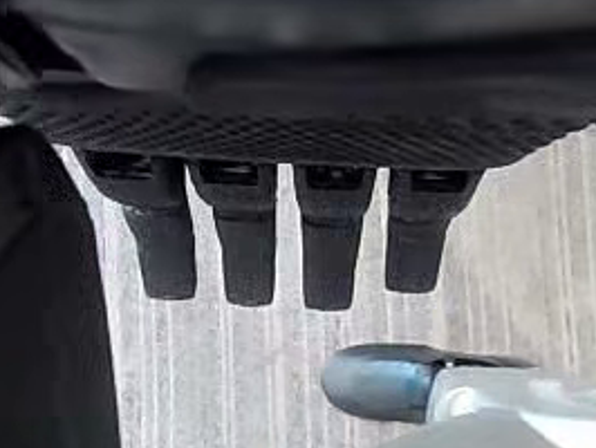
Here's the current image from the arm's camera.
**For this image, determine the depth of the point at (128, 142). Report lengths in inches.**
3.2 inches

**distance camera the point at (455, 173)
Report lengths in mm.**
117 millimetres

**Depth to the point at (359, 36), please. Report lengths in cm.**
5.9 centimetres

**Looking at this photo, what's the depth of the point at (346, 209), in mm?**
139 millimetres

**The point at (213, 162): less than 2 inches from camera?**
no

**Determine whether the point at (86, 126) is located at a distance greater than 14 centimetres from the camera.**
no

